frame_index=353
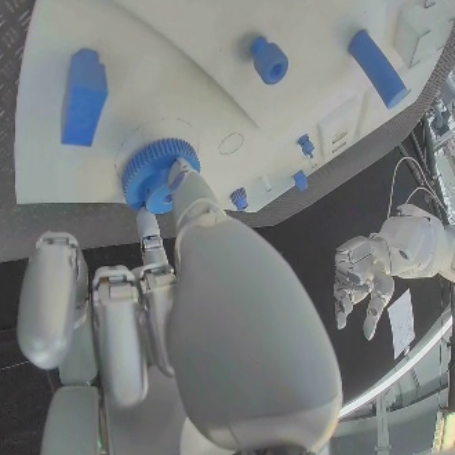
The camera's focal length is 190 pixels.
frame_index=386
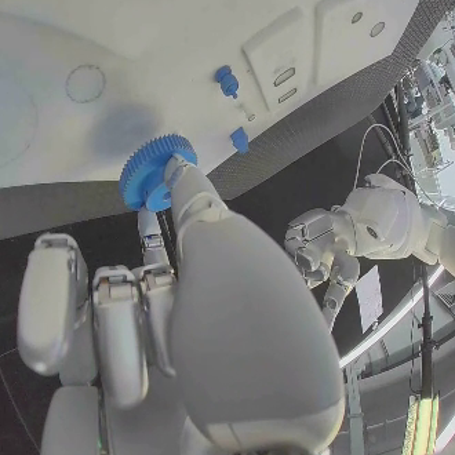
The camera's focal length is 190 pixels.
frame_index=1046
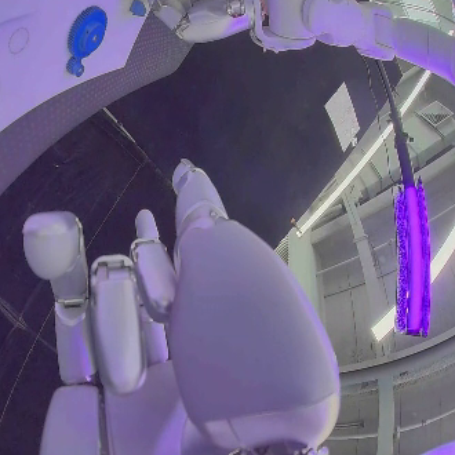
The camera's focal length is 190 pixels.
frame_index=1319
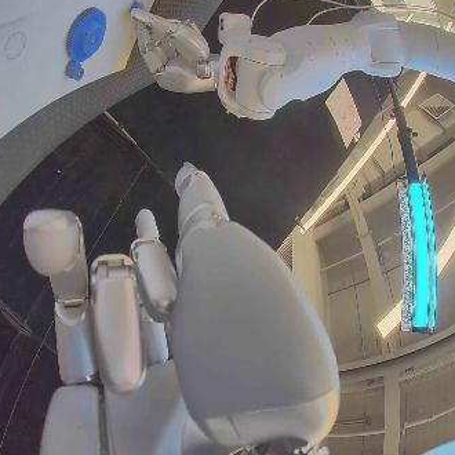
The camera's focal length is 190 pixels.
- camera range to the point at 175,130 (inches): 36.4
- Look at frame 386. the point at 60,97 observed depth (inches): 2.6
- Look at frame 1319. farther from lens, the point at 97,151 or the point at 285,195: point at 285,195
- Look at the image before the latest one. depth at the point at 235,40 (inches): 31.1
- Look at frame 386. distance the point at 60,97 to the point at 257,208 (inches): 34.8
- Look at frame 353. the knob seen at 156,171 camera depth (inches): 4.5
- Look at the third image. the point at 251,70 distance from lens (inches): 34.6
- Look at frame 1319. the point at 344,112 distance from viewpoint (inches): 39.7
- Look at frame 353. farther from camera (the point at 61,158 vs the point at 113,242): point at 113,242
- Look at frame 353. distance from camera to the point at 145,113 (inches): 3.5
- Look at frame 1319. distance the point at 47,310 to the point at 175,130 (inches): 35.6
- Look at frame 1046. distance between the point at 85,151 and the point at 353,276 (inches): 129.7
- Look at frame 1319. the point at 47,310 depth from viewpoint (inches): 17.3
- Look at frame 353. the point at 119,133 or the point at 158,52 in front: point at 158,52
